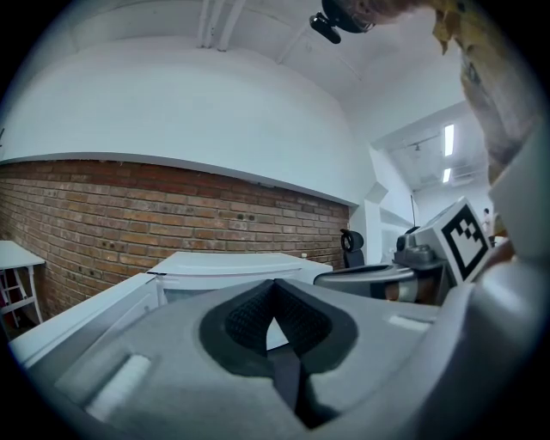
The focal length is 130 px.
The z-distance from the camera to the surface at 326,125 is 1.118m.
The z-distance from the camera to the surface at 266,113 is 0.787m.
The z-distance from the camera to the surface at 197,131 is 0.562m.
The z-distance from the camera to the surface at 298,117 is 0.936m.
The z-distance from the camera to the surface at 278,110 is 0.845m.
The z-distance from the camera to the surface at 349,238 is 0.814m.
